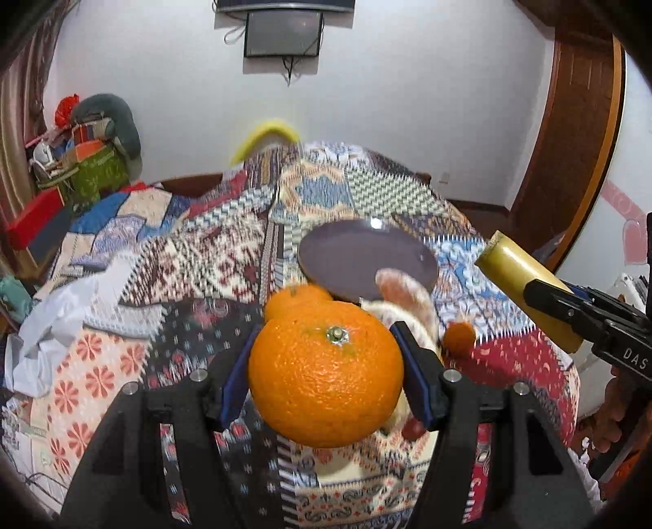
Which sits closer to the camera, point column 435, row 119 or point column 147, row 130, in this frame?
point column 147, row 130
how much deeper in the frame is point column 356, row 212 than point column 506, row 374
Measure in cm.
28.4
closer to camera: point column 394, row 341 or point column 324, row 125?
point column 394, row 341
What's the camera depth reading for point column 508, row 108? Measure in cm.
128.1
